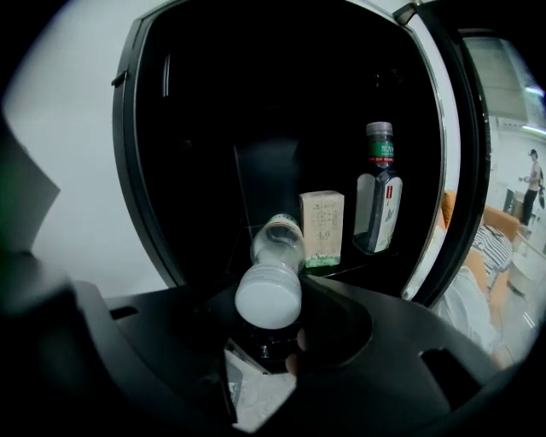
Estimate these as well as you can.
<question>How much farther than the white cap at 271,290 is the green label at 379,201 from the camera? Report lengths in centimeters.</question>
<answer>It's 8.3 centimeters farther away.</answer>
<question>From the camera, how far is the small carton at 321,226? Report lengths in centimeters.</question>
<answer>Approximately 16.9 centimeters.</answer>
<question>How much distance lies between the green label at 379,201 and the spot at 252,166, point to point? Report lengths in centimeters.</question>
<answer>That's roughly 30.4 centimeters.</answer>
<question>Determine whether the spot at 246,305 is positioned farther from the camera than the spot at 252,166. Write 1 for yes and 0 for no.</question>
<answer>0</answer>
